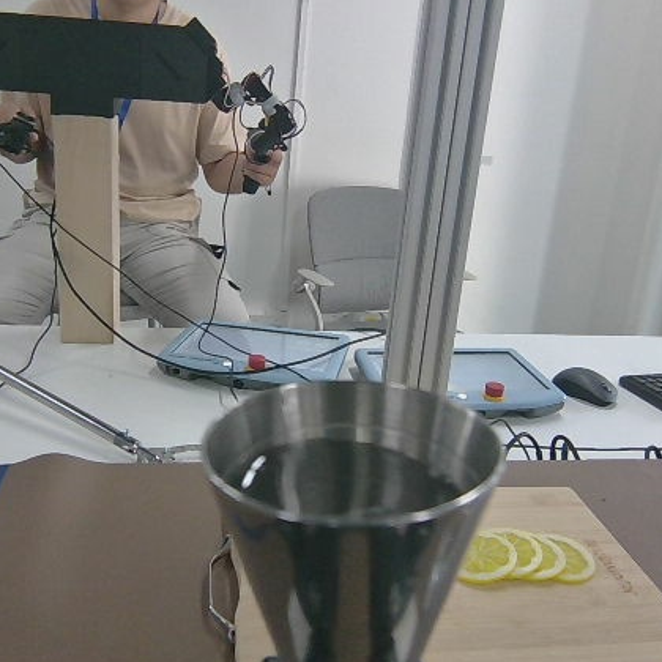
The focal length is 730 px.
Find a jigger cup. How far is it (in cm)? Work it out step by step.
Location: (347, 539)
Opposite edges: (227, 531), (473, 531)
Size in pixels = 473 - 227 = 246 px
Real size ~ 6.2 cm
Distance from the camera = focal length * real size / size in pixels = 730 * 6.2 / 246 = 18.4 cm
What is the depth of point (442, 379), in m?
0.711
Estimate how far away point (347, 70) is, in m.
2.512
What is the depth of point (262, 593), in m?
0.191
